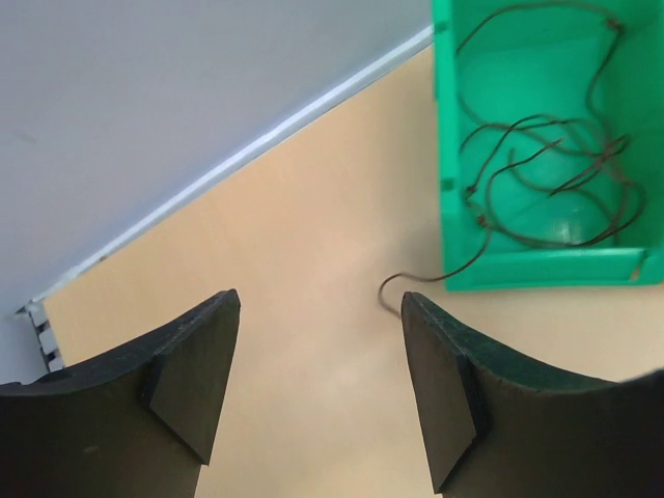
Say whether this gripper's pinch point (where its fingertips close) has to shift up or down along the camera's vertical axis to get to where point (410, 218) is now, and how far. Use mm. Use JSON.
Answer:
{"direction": "up", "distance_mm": 43}

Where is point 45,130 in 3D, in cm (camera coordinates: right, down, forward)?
(-16.2, -7.0, 22.5)

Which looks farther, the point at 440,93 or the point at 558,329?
the point at 558,329

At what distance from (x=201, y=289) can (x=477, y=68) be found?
26.8 cm

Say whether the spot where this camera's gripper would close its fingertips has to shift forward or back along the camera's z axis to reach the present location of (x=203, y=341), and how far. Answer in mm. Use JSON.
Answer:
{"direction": "back", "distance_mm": 38}

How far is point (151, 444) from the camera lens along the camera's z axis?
81 millimetres

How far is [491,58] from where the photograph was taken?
0.934ft

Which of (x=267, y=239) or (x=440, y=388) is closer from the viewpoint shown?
(x=440, y=388)

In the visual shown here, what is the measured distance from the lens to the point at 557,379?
68mm

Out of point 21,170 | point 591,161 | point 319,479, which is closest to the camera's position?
point 21,170

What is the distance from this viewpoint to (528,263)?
0.233 m

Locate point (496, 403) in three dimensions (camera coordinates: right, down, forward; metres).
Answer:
(0.026, 0.024, 0.064)

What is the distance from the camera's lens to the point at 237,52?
244mm

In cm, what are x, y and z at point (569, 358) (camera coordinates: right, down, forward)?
(15.1, 6.7, 26.0)

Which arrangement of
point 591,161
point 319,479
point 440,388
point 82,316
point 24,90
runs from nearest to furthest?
point 440,388
point 24,90
point 591,161
point 319,479
point 82,316

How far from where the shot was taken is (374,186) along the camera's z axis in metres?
0.303

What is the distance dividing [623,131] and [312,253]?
22.0 cm

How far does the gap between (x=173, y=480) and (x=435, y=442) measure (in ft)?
0.210

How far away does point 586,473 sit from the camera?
4.7 cm

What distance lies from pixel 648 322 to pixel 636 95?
0.453ft

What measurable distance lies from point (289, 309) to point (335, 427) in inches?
3.62

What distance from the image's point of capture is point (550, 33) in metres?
0.267

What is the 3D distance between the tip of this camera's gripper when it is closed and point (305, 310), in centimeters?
16.0

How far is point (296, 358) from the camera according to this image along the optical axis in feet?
1.000

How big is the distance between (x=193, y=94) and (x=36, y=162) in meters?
0.102

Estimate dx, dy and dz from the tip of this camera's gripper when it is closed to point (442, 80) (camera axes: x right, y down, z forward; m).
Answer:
(0.064, -0.110, 0.068)

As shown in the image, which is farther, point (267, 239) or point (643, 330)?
point (267, 239)
